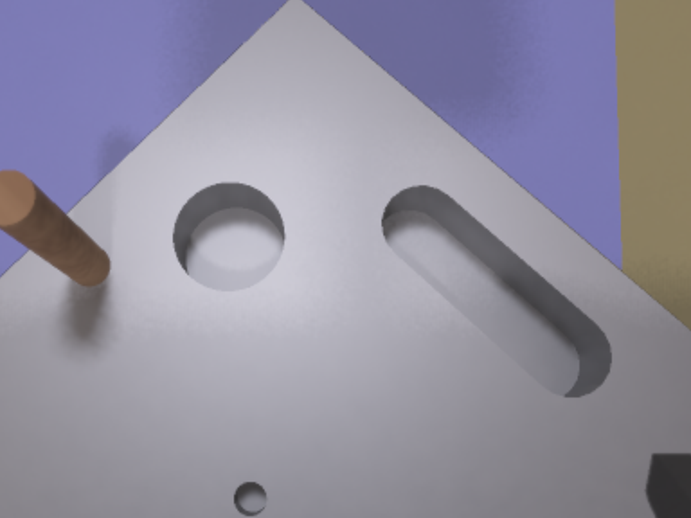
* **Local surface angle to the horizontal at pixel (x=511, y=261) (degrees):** 89°
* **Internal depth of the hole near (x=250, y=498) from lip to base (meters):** 0.01 meters
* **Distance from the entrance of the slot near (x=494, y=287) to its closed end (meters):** 0.02 meters
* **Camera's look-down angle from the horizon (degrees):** 78°
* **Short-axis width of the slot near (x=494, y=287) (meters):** 0.02 meters
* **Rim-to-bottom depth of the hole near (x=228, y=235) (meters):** 0.02 meters
